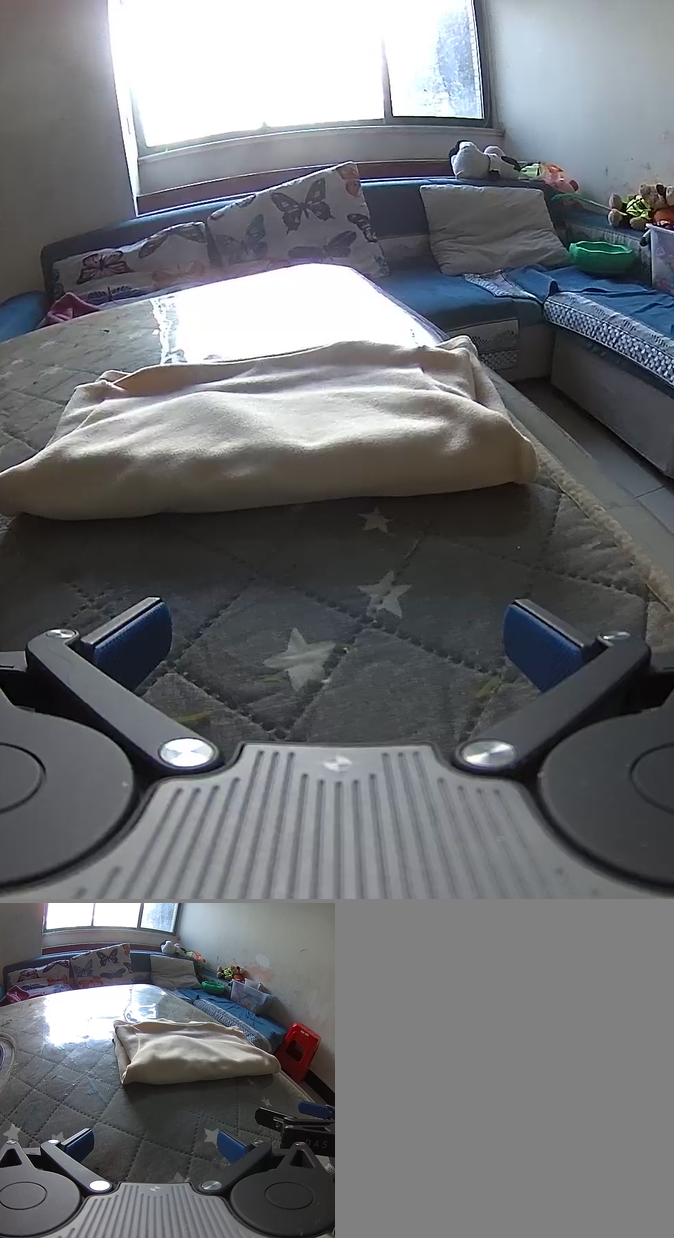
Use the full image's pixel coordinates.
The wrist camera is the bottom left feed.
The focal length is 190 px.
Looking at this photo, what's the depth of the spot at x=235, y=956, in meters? 2.013
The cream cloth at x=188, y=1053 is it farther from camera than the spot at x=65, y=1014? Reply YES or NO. NO
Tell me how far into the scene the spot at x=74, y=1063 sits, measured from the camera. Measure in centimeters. 26.6
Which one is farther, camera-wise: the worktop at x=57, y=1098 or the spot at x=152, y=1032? spot at x=152, y=1032
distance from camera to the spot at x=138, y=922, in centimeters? 228.1
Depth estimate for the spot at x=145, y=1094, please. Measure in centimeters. 24.3
